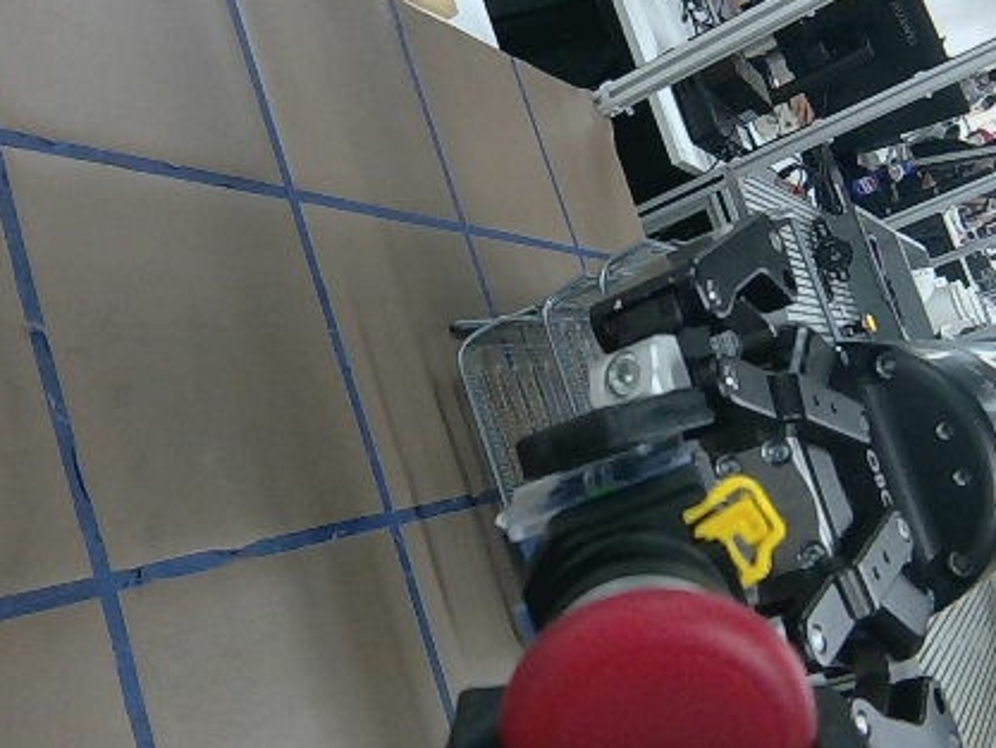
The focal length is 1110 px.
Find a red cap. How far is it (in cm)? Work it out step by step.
Location: (660, 715)
Edge pixels: (502, 738), (815, 738)
Size in the image = 815 − 502 = 313 px
True size ≈ 3.6 cm
Distance from the camera = focal length × true size / size in the image = 1110 × 3.6 / 313 = 12.8 cm
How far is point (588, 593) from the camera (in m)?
0.141
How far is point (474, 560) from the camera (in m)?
0.815
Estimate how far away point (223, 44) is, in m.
0.770
